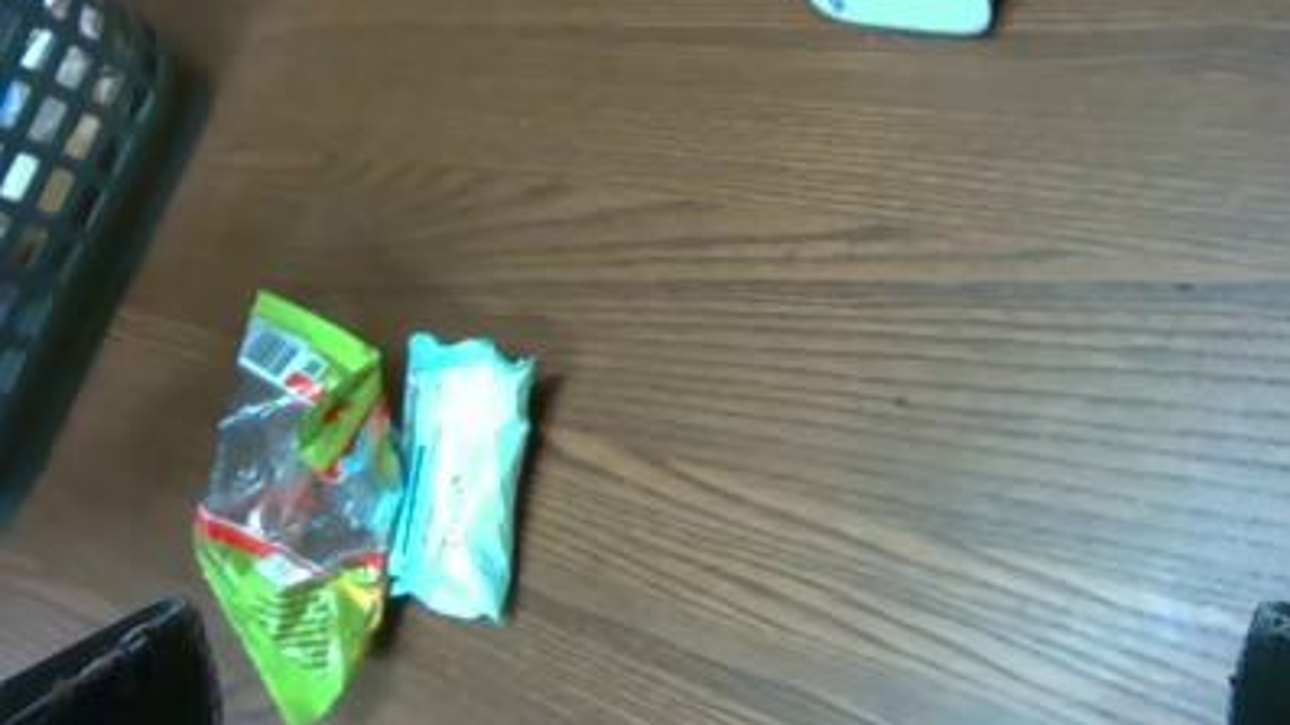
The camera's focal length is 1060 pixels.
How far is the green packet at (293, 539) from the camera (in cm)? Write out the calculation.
Real size ≈ 17.0 cm
Endpoints: (270, 690), (327, 324)
Size in the image = √((327 − 270)² + (690 − 324)²) = 370 px
Distance from the camera = focal length × real size / size in the image = 1060 × 17.0 / 370 = 48.7 cm
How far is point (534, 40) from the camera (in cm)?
59.0
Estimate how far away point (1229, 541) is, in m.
0.36
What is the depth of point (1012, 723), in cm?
37.0
